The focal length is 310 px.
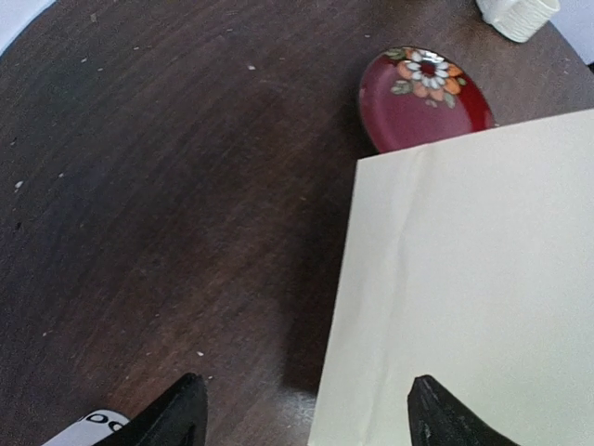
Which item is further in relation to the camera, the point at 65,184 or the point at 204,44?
the point at 204,44

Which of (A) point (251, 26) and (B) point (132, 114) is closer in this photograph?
(B) point (132, 114)

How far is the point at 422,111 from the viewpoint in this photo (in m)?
0.28

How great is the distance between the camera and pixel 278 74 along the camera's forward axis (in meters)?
0.26

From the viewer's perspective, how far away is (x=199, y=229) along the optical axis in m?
0.24

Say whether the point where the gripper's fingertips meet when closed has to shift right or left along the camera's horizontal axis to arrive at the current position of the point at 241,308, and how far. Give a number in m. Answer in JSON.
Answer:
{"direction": "left", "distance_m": 0.051}

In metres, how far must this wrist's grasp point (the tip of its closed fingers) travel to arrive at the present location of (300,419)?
0.18

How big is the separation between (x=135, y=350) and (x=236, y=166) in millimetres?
174

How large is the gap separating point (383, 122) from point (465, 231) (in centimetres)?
15.2

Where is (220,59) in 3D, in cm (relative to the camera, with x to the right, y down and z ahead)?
(-7.9, -16.1, 25.3)

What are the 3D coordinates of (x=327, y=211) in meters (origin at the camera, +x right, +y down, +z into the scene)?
(0.018, -0.017, 0.256)

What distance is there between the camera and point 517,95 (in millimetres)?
314

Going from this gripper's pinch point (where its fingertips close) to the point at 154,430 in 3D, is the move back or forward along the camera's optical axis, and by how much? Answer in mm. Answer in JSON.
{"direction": "back", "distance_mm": 32}

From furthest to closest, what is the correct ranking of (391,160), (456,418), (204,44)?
(204,44), (391,160), (456,418)

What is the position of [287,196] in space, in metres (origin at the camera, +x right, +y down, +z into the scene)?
(-0.015, -0.029, 0.252)

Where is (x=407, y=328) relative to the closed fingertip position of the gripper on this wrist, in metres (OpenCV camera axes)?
(0.054, -0.001, 0.064)

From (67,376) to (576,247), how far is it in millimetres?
367

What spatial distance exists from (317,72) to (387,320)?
224mm

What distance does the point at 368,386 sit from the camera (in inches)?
6.47

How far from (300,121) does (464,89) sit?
184 millimetres

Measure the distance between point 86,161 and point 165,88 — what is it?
0.10 m

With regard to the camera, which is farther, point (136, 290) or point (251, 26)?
point (251, 26)

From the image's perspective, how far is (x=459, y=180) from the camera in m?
0.16

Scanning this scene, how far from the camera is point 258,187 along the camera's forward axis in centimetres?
24.8

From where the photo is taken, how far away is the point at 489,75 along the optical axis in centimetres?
30.8

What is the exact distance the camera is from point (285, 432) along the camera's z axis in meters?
0.23

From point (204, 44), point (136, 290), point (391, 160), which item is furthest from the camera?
point (204, 44)
